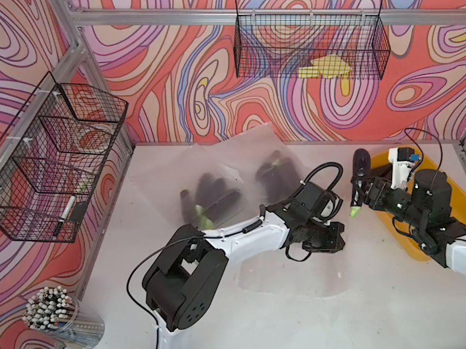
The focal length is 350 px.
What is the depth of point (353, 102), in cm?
114.4
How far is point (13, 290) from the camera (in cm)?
73.9
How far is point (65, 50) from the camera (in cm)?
91.6
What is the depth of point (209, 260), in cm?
49.7
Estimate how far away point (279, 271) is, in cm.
92.5
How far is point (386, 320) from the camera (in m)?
0.856
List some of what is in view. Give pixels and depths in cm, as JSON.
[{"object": "clear cup of sticks", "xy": [54, 311], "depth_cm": 69.3}, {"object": "yellow item in basket", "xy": [327, 66], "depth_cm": 92.7}]
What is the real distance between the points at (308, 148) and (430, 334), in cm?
66.7
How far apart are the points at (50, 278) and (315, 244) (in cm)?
64.4
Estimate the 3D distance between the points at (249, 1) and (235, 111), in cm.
35.5
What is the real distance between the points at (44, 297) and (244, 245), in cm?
45.1
